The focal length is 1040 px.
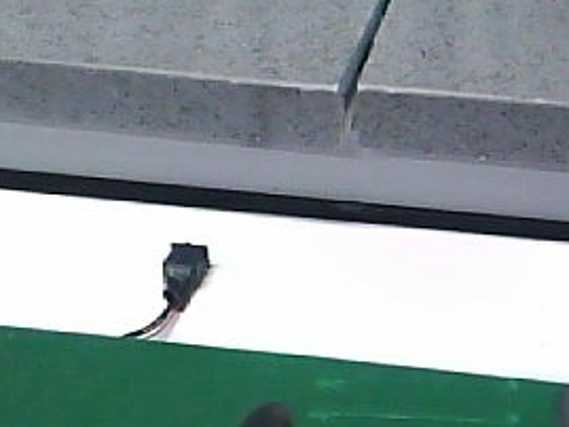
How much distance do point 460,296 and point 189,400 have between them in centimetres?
19.1

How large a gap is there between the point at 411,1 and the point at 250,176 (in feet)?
0.465

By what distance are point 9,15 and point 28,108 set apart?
6.1 centimetres

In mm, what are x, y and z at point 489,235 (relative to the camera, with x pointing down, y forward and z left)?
(13, 585, -117)

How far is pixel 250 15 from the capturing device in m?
0.606

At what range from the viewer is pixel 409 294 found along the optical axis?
0.552 meters

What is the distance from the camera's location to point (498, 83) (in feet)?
1.743

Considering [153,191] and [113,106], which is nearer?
[113,106]

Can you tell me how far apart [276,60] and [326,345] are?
0.156 m

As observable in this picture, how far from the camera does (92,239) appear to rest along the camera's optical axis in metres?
0.608

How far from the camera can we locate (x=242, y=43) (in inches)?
22.88

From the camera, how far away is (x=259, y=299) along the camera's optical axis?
1.831 ft

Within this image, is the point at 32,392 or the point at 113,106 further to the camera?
the point at 113,106

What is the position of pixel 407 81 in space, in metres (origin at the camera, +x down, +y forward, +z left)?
(-0.069, 0.538, -0.064)

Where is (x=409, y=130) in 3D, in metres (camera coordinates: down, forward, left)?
(-0.044, 0.545, -0.066)

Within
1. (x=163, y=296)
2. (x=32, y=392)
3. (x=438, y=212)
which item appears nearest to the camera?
(x=32, y=392)

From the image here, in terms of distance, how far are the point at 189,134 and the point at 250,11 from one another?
86mm

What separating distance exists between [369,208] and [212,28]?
5.35 inches

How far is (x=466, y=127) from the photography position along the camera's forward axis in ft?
1.757

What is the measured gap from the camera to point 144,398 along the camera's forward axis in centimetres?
41.2

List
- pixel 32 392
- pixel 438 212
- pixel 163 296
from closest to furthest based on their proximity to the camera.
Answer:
pixel 32 392, pixel 163 296, pixel 438 212

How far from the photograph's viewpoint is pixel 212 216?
24.27 inches
